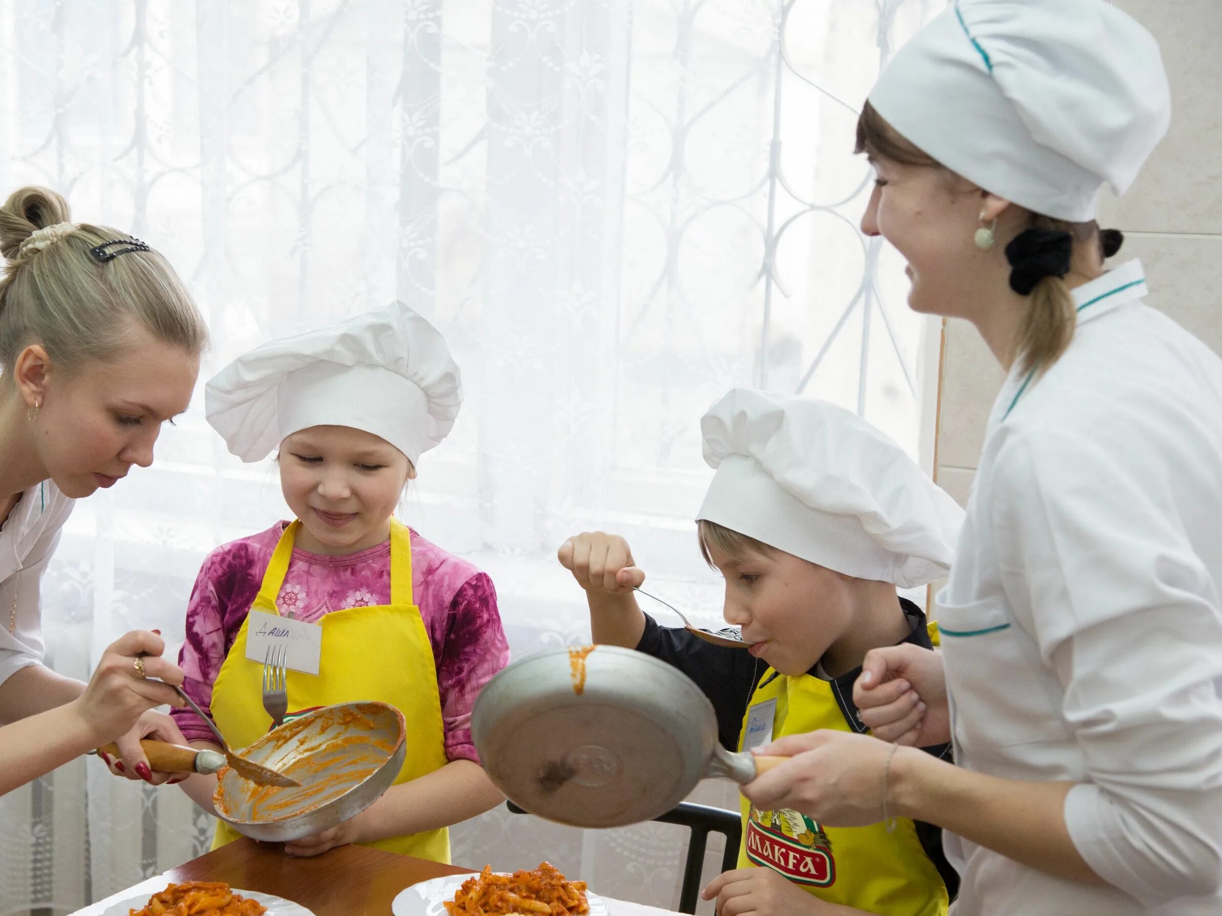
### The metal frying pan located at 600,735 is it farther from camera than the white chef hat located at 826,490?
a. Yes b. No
b. No

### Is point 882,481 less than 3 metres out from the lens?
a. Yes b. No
a. Yes

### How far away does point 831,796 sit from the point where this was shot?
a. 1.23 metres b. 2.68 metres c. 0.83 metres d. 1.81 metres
d. 1.81 metres

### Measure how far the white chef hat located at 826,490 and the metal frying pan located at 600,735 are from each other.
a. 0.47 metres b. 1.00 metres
a. 0.47 metres

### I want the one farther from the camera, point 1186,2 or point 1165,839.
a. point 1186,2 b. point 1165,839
a. point 1186,2

